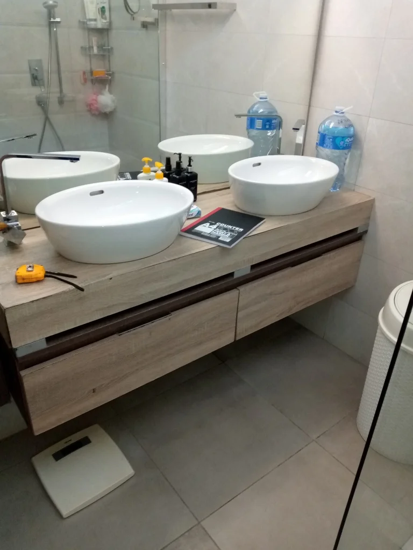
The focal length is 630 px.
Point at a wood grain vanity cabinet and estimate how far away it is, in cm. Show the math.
Position in the image: (126, 361)
Edges: (27, 405), (235, 311)
Size in the image = sqrt((235 - 27)^2 + (405 - 311)^2) = 228 px
Actual size ≈ 68.7 cm
Depth = focal length * actual size / size in the image = 630 * 68.7 / 228 = 189.8 cm
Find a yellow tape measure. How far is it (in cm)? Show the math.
Position in the image: (41, 274)
Edges: (16, 271), (84, 288)
Size in the image = sqrt((84 - 16)^2 + (288 - 271)^2) = 70 px
Actual size ≈ 19.0 cm
Depth = focal length * actual size / size in the image = 630 * 19.0 / 70 = 171.0 cm
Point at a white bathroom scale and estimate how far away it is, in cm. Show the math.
Position in the image: (81, 470)
Edges: (43, 486), (121, 452)
Size in the image = sqrt((121 - 43)^2 + (486 - 452)^2) = 85 px
Actual size ≈ 28.6 cm
Depth = focal length * actual size / size in the image = 630 * 28.6 / 85 = 212.0 cm
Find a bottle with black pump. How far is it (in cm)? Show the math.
Position in the image: (191, 179)
Edges: (189, 157), (194, 200)
Size in the image = sqrt((194 - 189)^2 + (200 - 157)^2) = 43 px
Actual size ≈ 15.1 cm
Depth = focal length * actual size / size in the image = 630 * 15.1 / 43 = 221.2 cm
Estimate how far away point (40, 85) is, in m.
2.017
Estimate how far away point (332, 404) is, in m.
2.445
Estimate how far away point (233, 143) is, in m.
2.481
